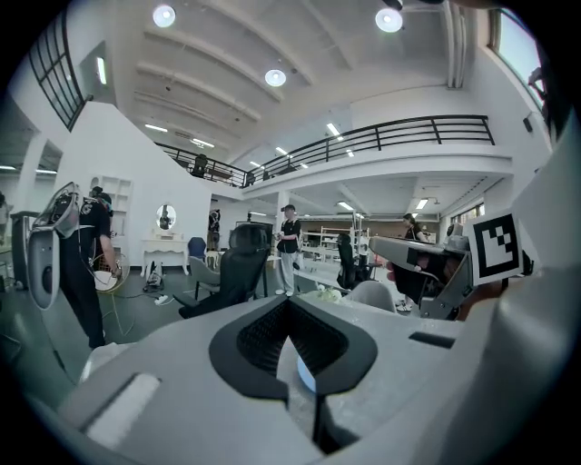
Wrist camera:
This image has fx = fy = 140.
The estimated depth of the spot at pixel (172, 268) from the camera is 250.1 cm.
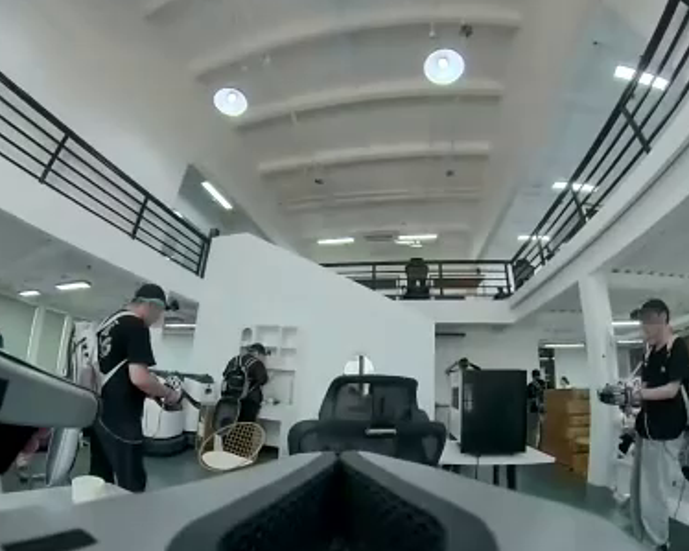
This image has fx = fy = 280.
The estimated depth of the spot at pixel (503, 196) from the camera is 530.3 cm.
